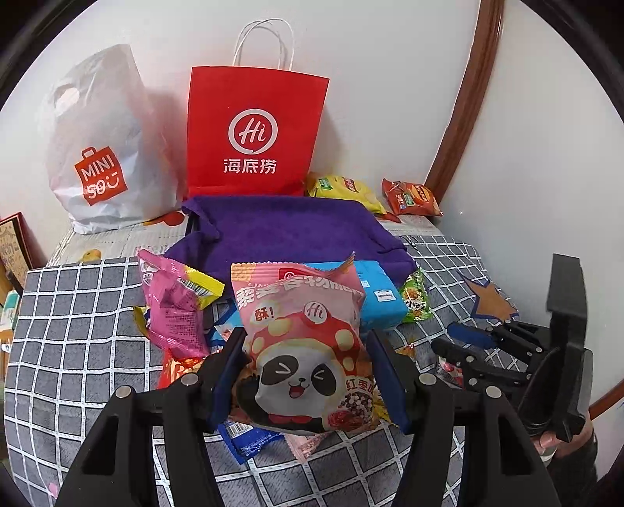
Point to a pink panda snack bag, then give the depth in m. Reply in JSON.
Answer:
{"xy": [304, 351], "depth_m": 0.089}

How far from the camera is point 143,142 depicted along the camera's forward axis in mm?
264

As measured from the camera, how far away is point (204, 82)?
0.26m

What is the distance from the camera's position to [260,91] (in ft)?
0.98

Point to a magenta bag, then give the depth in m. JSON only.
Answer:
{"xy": [176, 308], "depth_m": 0.197}

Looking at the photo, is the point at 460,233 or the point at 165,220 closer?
the point at 165,220

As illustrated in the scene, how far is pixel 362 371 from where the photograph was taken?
0.10m

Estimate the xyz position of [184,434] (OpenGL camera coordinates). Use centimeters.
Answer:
(-3.4, -4.4, -4.8)

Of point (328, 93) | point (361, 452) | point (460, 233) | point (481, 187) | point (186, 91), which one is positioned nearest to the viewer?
point (361, 452)

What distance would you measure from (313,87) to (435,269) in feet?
1.30

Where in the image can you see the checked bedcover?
(78, 332)

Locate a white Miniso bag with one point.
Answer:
(105, 148)

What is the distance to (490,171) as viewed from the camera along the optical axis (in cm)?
48.4

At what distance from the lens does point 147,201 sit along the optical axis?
0.34m

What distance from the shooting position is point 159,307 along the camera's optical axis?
0.18m

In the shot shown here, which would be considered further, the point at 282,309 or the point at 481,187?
the point at 481,187

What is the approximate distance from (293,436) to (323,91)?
46.6cm

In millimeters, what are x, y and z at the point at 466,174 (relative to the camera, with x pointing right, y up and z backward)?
(479, 294, -567)

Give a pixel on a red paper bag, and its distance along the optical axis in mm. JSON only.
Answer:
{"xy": [254, 133], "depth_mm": 352}

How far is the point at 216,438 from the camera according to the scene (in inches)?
6.24

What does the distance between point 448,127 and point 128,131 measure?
0.79 metres

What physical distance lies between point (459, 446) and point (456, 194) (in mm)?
690
